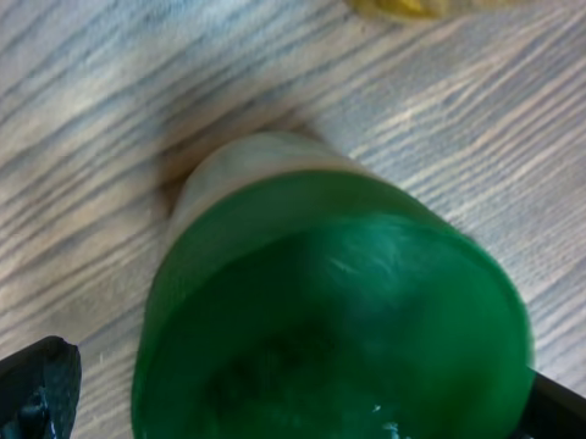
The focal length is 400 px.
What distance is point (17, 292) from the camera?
0.439 feet

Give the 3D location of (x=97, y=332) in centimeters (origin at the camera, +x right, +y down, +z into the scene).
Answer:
(-7.4, 4.3, 14.4)

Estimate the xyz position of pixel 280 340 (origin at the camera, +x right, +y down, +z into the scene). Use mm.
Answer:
(-2, 18, 58)

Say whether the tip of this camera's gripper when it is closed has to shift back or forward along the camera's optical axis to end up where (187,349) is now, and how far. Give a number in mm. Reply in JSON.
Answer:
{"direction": "back", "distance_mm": 39}

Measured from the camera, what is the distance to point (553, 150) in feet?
0.497

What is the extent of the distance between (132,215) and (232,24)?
0.070m

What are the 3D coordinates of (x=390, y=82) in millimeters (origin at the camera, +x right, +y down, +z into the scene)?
(32, -45, 133)

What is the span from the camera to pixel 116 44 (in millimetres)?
115

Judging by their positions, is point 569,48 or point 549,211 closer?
point 569,48

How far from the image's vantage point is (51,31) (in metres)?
0.111

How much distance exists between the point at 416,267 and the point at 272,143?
7.4 centimetres

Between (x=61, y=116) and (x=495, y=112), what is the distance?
0.145m

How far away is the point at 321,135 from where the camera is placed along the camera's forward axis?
5.31 inches

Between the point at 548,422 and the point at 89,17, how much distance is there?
5.71 inches

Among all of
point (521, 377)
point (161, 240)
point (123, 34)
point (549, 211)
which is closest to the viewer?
point (521, 377)

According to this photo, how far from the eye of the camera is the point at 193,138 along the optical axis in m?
0.128

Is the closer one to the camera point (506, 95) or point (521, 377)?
point (521, 377)

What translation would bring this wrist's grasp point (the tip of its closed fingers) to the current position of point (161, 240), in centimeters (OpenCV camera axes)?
(-3.9, -2.6, 4.2)

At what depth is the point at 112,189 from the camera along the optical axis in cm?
12.9

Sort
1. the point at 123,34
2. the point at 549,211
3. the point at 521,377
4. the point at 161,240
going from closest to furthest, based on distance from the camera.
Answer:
the point at 521,377 → the point at 123,34 → the point at 161,240 → the point at 549,211

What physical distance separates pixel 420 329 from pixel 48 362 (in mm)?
75

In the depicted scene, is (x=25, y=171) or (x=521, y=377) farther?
(x=25, y=171)

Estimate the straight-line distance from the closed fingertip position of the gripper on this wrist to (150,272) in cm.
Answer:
6.4

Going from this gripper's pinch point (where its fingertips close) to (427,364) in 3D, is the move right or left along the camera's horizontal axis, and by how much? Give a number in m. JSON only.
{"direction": "right", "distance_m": 0.028}

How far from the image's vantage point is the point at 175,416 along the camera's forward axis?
59 millimetres

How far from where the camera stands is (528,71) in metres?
0.140
